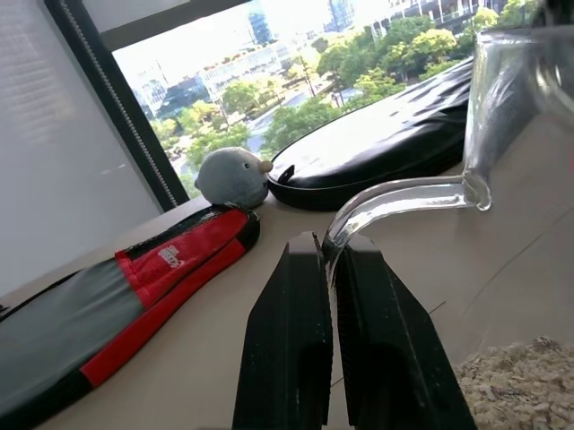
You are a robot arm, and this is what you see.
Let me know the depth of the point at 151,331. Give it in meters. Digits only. 0.240
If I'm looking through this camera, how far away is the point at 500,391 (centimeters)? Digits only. 12.7
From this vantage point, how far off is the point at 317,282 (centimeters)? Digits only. 7.2
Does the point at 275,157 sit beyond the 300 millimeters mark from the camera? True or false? true
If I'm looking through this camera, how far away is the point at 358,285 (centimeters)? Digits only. 7.1
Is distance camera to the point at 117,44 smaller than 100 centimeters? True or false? true
